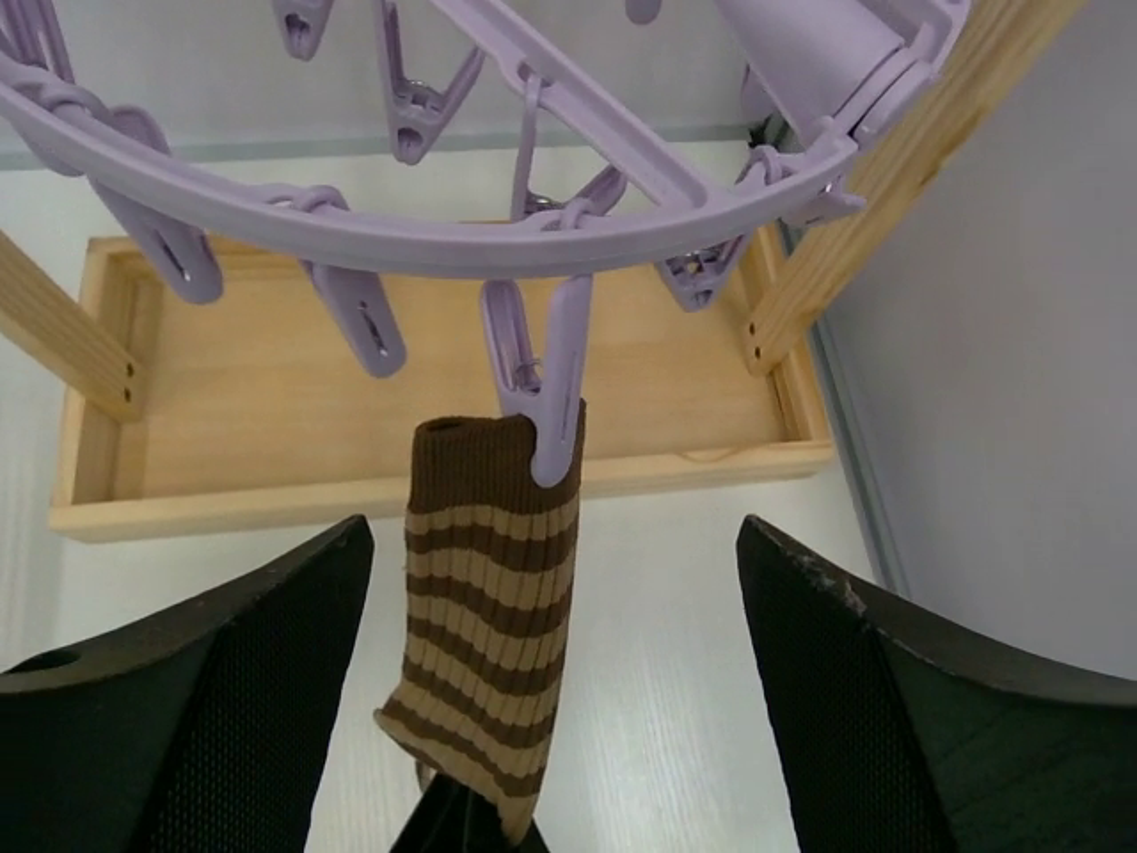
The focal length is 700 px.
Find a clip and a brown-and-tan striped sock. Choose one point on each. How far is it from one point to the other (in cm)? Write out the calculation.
Clip: at (420, 111), depth ≈ 25.1 cm
Brown-and-tan striped sock: at (491, 537), depth ≈ 21.7 cm
Offset in the image plane ≈ 15.2 cm
Depth offset = 25.1 − 21.7 = 3.4 cm
Straight-line distance = √(offset in the image plane² + depth offset²) = √(15.2² + 3.4²) = 15.6 cm
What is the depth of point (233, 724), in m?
0.09
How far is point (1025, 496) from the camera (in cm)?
47.2
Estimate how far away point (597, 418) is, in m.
0.58
